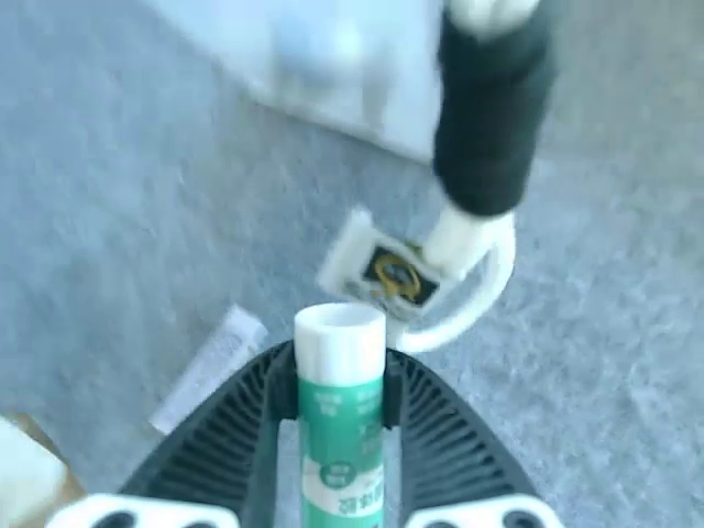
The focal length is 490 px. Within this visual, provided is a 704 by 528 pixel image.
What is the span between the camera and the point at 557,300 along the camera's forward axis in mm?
234

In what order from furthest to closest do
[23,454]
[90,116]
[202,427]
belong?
[90,116] → [23,454] → [202,427]

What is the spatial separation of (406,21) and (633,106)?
13.7 centimetres

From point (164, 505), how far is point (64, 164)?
255 mm

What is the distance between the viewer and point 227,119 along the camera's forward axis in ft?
0.911

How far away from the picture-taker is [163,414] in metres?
0.221

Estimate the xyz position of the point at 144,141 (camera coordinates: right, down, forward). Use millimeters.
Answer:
(-122, -68, 275)

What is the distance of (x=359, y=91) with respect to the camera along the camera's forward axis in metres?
0.280

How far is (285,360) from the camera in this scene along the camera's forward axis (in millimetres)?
119

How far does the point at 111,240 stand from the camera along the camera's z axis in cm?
25.4

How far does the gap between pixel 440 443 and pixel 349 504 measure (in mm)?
38

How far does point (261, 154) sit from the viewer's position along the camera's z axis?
0.883ft

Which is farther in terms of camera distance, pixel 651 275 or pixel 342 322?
pixel 651 275

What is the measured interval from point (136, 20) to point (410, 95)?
0.586 ft

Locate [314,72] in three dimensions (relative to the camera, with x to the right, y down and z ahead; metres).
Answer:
(-0.030, -0.111, 0.287)

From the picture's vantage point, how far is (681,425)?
21.1cm

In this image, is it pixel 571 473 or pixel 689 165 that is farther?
pixel 689 165

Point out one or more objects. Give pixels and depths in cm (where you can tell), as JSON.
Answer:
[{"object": "green glue stick", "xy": [338, 417], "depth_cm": 11.4}, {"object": "small tag", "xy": [386, 268]}, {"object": "eraser", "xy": [210, 370], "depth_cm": 22.7}, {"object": "strap", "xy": [488, 109]}, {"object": "ring", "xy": [474, 292]}]
